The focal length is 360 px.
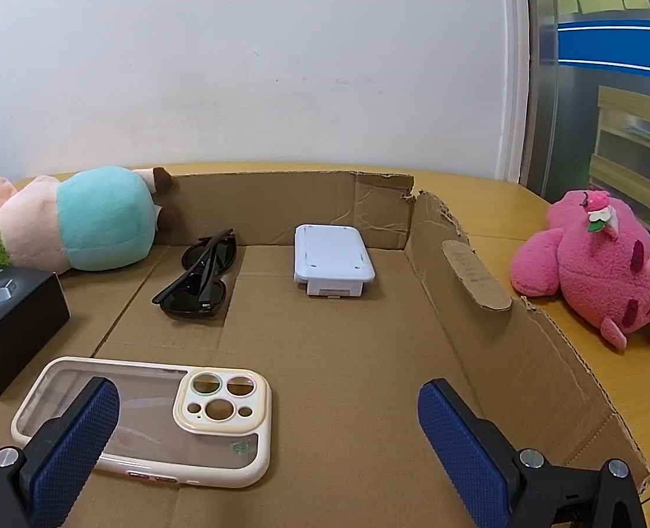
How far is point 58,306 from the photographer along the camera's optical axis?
0.639ft

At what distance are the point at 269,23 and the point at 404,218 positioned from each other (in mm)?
540

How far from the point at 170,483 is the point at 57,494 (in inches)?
3.24

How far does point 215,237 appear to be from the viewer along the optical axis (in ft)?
0.97

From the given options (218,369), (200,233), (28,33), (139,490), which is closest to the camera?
(139,490)

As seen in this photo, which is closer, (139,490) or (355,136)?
(139,490)

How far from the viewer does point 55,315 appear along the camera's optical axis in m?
0.19

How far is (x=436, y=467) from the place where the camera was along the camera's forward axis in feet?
0.46

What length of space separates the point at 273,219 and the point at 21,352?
0.24 m

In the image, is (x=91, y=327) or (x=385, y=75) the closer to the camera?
(x=91, y=327)

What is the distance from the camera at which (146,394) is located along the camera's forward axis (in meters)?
0.16

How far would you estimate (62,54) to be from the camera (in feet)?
1.84

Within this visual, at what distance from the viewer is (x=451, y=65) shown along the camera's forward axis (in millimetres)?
646

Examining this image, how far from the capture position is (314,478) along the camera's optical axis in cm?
13.3

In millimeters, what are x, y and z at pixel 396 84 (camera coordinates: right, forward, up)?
(161, 666, 371)

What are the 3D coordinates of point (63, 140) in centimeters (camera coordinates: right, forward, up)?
(-62.6, 66.3, 31.7)

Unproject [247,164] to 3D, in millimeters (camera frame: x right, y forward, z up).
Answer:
(-155, 703, 206)

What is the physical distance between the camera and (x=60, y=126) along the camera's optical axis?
0.65 metres

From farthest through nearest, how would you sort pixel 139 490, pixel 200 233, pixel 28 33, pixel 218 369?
pixel 28 33 → pixel 200 233 → pixel 218 369 → pixel 139 490

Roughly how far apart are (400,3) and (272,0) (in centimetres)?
26.1

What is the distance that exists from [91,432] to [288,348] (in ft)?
0.47

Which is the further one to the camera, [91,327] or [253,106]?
[253,106]

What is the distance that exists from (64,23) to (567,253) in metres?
1.02
